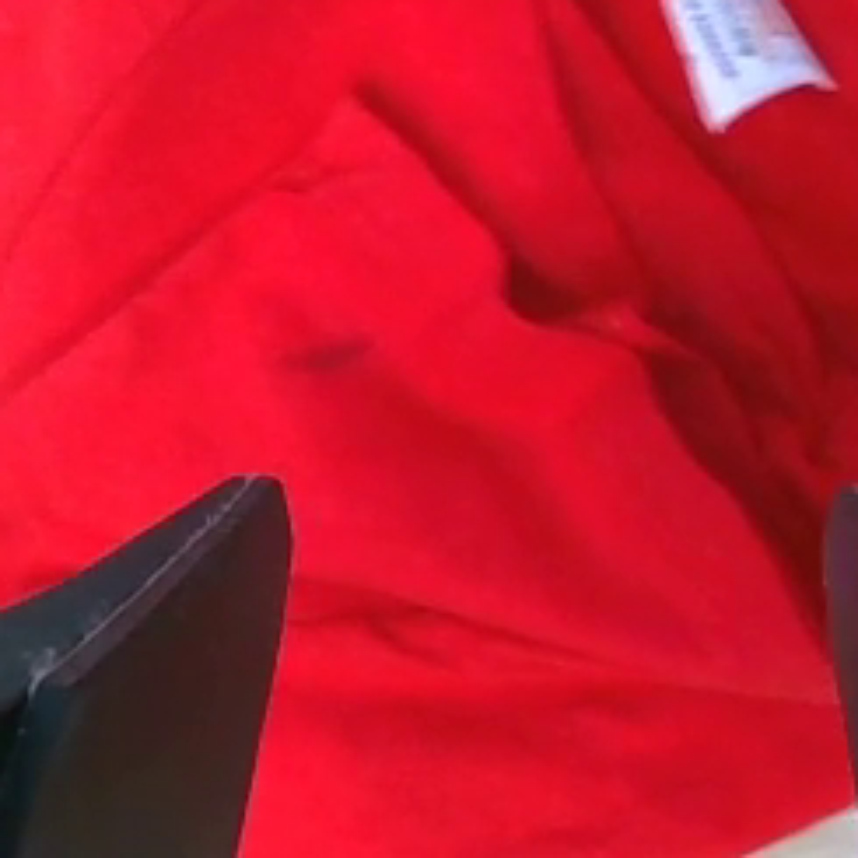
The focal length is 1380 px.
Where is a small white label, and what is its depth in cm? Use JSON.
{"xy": [744, 43], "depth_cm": 23.2}
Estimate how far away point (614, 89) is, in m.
0.25
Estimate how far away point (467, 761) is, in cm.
28.2
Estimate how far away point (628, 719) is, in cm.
26.9
